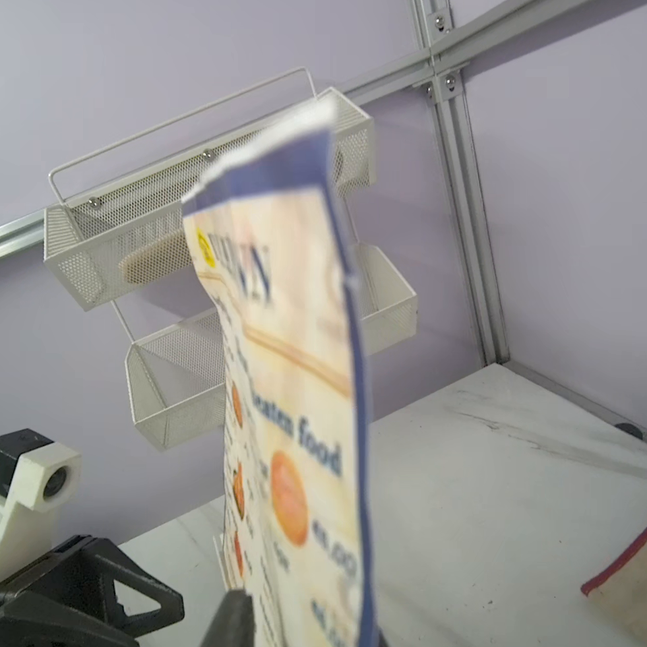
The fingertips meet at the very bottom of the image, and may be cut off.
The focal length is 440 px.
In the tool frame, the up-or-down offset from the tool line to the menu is 70 mm up.
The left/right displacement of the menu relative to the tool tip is 2 mm to the left.
